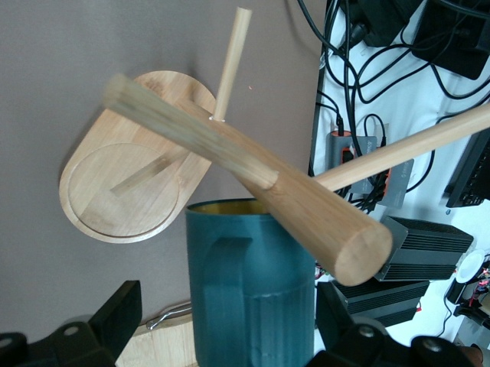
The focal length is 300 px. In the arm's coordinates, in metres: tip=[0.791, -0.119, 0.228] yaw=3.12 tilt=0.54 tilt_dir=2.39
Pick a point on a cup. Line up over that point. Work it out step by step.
Cup: pixel (253, 290)
Spot straight below the gripper: (228, 298)
Offset right in the image ≈ 0.007 m
Offset up in the image ≈ 0.019 m
Image right, in the arm's axes = (cos(yaw), sin(yaw)) = (cos(3.12), sin(3.12)) = (-1.000, 0.022)
Image up, in the arm's axes = (-sin(yaw), cos(yaw)) = (-0.022, -1.000)
Move = offset right × image right + offset up × image up = 0.007 × (-1.000, 0.022) + 0.019 × (-0.022, -1.000) = (-0.007, -0.019) m
Goal = tip + move = (0.791, -0.119) + (-0.007, -0.019) = (0.784, -0.138) m
Distance to move = √((-0.007)² + (-0.019)²) = 0.02025 m
Already lined up (within 0.02 m)? 0.02025 ≥ 0.02, so no
